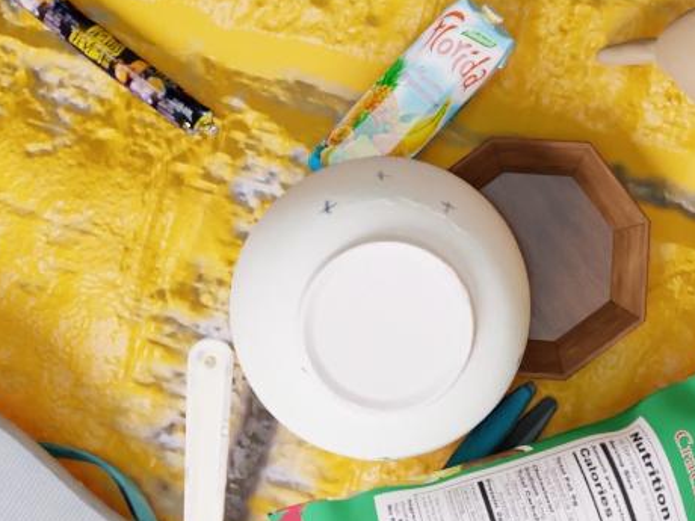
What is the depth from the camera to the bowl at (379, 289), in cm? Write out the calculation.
Edge pixels: (379, 157), (379, 460)
Real size parallel to the image plane ≈ 14.8 cm
Size in pixels = 460 - 157 = 303 px
Focal length ≈ 1390 px
Depth = focal length * real size / size in pixels = 1390 * 14.8 / 303 = 67.9 cm
